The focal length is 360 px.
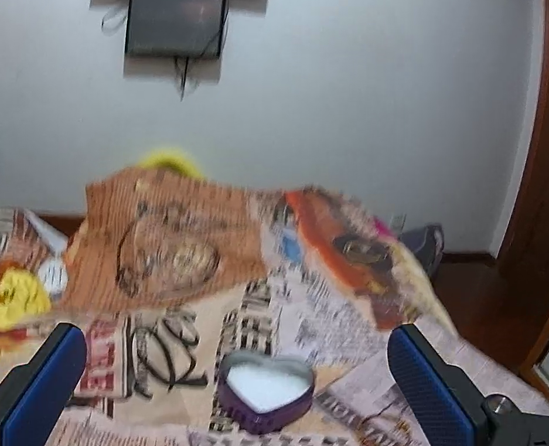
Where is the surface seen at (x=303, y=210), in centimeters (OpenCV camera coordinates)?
(7.8, -3.3, 97.4)

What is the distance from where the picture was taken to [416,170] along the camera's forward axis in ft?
5.959

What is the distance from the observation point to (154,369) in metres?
0.376

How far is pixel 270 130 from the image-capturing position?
5.168 feet

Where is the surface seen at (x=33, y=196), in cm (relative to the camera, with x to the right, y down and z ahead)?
(-113.9, -12.9, 143.3)

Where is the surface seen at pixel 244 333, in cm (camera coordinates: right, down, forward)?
(-3.6, 13.9, 43.7)

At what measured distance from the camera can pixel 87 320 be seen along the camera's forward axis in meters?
0.489

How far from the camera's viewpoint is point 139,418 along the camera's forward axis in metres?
0.301

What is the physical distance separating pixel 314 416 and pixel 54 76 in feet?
5.222

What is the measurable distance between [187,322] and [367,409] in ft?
0.869

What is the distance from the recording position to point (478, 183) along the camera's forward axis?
6.373 feet

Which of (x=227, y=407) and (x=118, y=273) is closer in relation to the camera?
(x=227, y=407)

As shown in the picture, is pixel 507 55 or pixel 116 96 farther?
pixel 507 55

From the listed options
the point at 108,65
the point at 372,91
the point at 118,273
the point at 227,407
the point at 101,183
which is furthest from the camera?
the point at 372,91

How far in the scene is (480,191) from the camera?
1970 mm

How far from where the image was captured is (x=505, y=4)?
151.5cm

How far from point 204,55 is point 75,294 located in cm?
109.2

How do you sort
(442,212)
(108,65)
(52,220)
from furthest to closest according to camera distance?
(442,212), (108,65), (52,220)

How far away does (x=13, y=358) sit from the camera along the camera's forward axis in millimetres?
316

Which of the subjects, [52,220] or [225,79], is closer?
[52,220]

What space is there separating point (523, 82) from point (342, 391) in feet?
7.499

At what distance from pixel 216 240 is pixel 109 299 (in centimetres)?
25.3

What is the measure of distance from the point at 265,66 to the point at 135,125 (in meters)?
0.619
